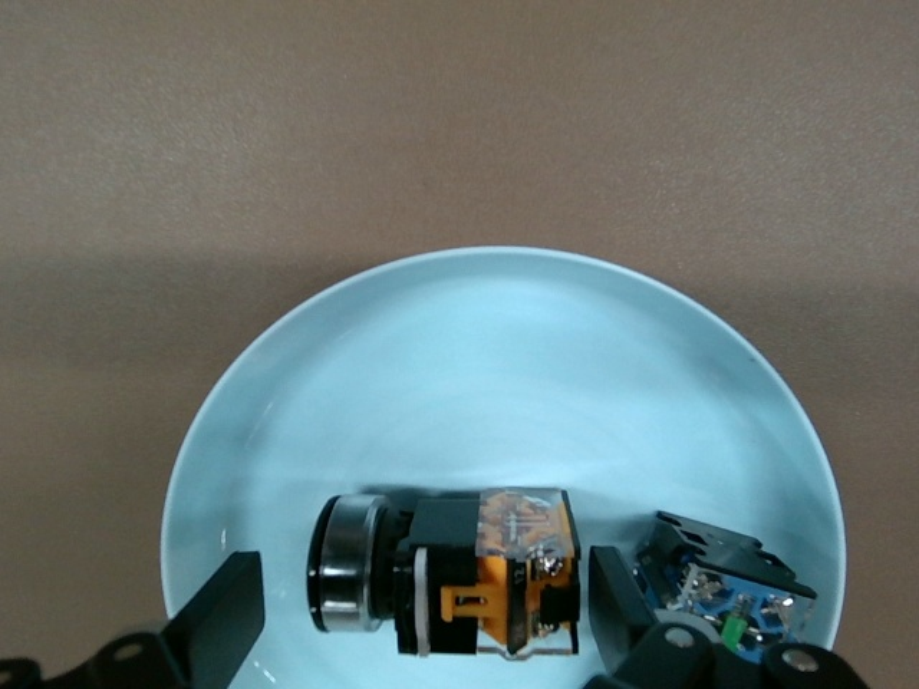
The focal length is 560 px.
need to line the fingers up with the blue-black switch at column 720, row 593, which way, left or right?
My answer: right.
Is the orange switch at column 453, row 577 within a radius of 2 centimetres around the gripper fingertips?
no
